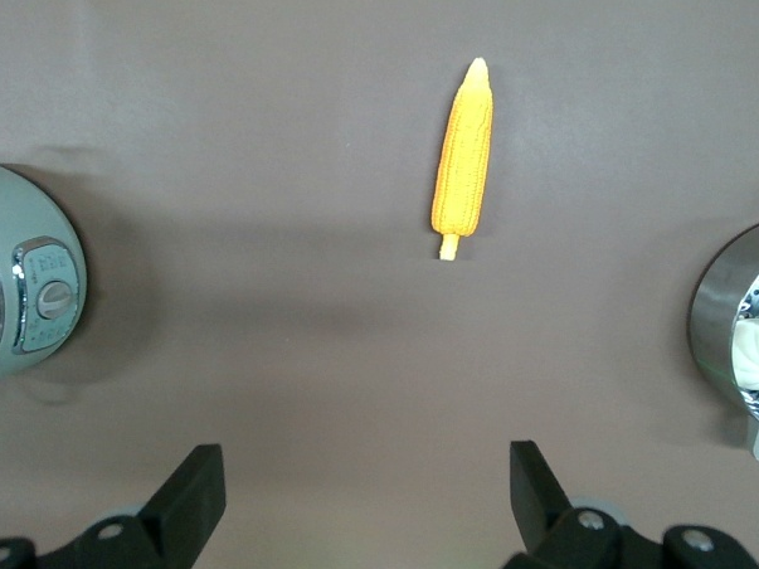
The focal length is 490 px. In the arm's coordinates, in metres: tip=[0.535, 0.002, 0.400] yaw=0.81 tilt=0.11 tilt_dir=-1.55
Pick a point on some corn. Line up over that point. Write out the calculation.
Corn: at (466, 146)
Going straight down, the gripper lands at: (414, 256)
Gap right in the image: about 0.055 m
Gap up in the image: about 0.118 m
Image right, in the arm's axes = (cos(yaw), sin(yaw)) = (cos(0.81), sin(0.81)) = (0.689, 0.724)
Image up, in the arm's axes = (-sin(yaw), cos(yaw)) = (-0.724, 0.689)
Move = gap right * image right + gap up * image up = 0.055 * (0.689, 0.724) + 0.118 * (-0.724, 0.689) = (-0.048, 0.121) m
New position = tip + move = (0.535, 0.002) + (-0.048, 0.121) = (0.487, 0.123) m
Length of the move = sqrt((-0.048)^2 + 0.121^2) = 0.130 m
Lined up already (within 0.02 m)? 0.130 >= 0.02, so no
